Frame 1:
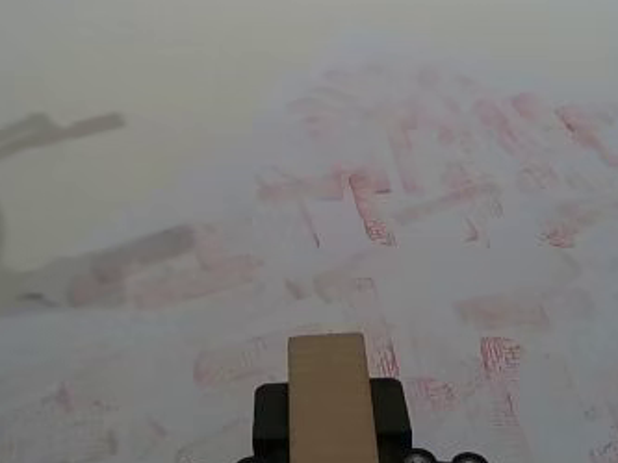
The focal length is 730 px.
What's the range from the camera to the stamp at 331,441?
14.8 centimeters.
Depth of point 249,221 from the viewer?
25.0 centimeters.
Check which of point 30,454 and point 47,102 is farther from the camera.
Point 47,102.
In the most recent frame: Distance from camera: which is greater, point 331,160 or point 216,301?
Point 331,160.
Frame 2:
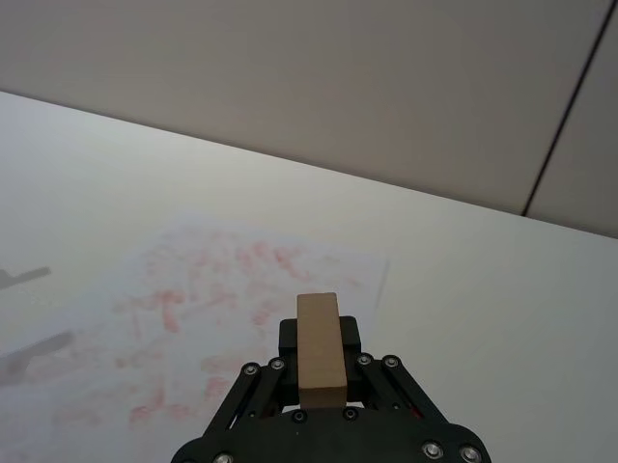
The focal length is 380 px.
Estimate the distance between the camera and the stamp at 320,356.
14.5 centimeters.
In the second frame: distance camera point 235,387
13.3 centimeters.
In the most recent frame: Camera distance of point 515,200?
40.2 centimeters.
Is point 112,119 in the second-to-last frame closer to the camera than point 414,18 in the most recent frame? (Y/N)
Y.
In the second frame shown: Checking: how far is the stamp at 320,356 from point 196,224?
25.0 centimeters.
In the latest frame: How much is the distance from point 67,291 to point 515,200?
42.5 centimeters.
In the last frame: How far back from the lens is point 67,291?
28.0 centimeters.
